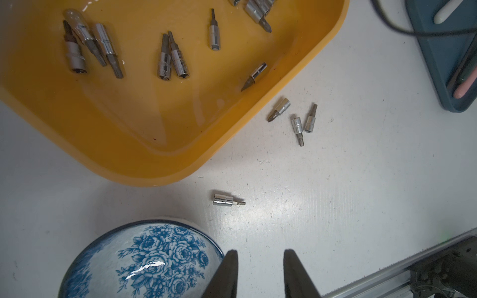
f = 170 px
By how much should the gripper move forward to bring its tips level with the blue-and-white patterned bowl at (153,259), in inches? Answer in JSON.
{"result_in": 1.7}
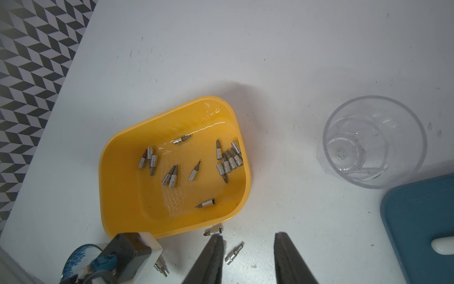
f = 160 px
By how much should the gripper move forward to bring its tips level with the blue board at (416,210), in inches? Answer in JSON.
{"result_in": 3.4}
